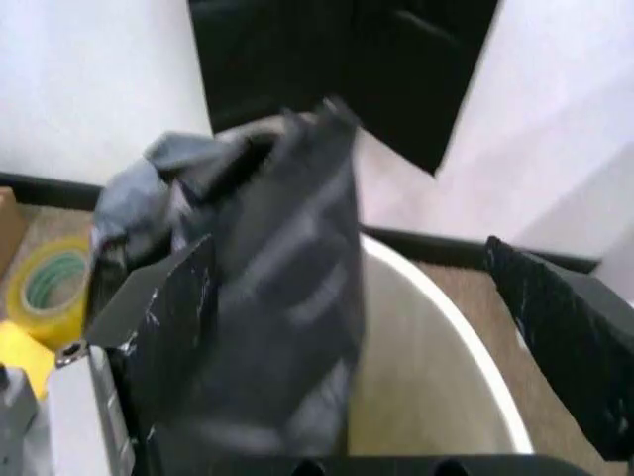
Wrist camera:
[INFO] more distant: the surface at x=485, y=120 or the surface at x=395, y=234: The surface at x=395, y=234.
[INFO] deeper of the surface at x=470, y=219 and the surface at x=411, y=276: The surface at x=470, y=219.
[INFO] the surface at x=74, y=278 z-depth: 508 millimeters.
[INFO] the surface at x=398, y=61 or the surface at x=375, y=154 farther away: The surface at x=375, y=154.
